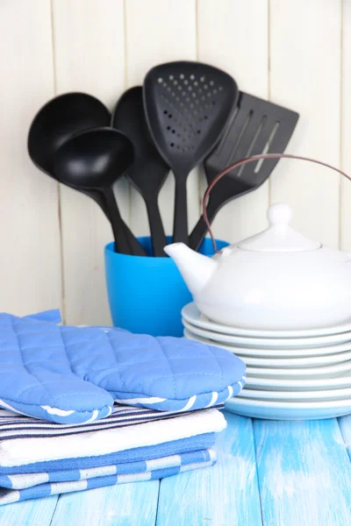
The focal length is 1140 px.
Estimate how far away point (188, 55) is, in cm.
130.9
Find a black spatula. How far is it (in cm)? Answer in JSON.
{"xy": [187, 121], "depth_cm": 127.2}
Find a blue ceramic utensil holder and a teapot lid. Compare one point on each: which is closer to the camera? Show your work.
Blue ceramic utensil holder: pixel (148, 290), depth ~ 122.6 cm
Teapot lid: pixel (279, 234), depth ~ 111.4 cm
Depths: 111.4 < 122.6
Closer: teapot lid
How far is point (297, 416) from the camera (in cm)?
107.6
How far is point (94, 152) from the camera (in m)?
1.244
